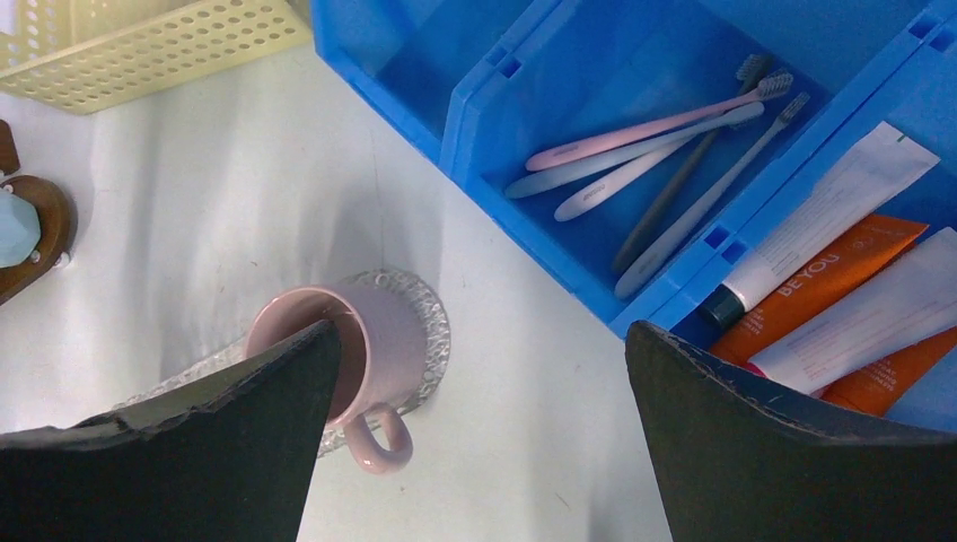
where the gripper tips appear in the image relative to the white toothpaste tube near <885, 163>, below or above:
below
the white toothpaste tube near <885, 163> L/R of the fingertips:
right
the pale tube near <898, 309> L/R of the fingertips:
right
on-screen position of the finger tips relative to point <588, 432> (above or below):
above
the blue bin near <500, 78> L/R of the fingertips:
right
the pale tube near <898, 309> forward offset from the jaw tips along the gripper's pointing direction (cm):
7.1
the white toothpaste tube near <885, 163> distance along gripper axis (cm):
16.5
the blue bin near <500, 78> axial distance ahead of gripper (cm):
16.9
